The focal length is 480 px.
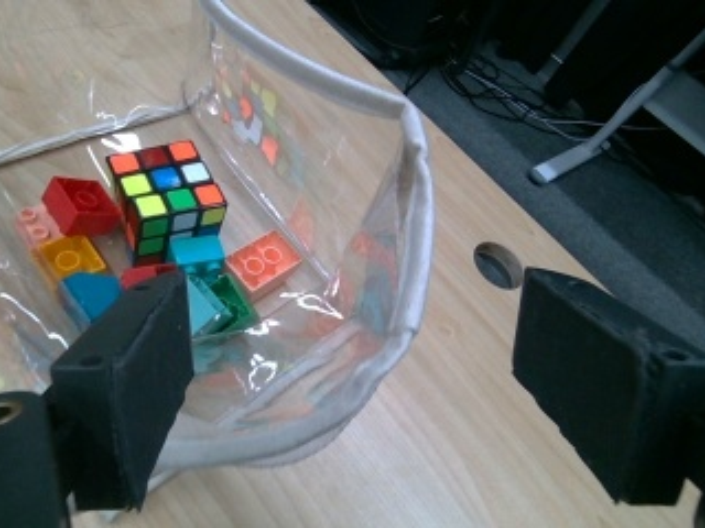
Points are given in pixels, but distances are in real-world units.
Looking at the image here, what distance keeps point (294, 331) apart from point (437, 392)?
0.109 metres

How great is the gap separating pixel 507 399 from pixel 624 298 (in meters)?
1.337

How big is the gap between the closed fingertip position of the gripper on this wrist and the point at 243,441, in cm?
4.5

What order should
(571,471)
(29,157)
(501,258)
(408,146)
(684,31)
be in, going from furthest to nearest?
(684,31), (501,258), (571,471), (29,157), (408,146)

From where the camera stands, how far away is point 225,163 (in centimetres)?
38.2

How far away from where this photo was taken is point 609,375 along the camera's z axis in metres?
0.074

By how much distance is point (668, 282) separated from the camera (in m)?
1.615

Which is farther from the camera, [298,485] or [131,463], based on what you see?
[298,485]

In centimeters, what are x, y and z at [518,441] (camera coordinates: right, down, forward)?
(11.5, 12.3, 34.3)

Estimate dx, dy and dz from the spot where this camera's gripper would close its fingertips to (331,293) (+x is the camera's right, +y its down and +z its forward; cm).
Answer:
(-1.5, 1.5, 23.8)

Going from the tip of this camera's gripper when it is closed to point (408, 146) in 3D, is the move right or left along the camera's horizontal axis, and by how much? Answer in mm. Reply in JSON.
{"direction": "right", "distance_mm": 19}

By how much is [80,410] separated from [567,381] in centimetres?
7.5

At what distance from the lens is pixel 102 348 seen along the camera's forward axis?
0.064 m

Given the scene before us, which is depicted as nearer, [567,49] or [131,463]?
[131,463]

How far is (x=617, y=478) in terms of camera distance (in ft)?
0.238

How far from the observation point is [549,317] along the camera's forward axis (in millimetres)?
88

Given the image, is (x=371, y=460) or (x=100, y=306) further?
(x=371, y=460)

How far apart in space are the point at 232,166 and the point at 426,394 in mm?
230

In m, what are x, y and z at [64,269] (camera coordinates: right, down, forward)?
(-0.169, 0.003, 0.267)

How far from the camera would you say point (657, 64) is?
1.763 meters

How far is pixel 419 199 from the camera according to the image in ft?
0.516

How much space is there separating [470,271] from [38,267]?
1.062 feet

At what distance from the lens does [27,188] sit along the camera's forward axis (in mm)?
307

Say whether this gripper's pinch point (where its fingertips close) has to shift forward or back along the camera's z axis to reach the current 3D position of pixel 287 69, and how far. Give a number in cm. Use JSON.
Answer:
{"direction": "forward", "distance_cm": 5.5}

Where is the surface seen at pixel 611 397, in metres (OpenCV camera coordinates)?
(0.038, 0.020, 0.074)

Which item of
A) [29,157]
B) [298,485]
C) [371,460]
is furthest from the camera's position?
[29,157]

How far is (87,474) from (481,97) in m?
1.971
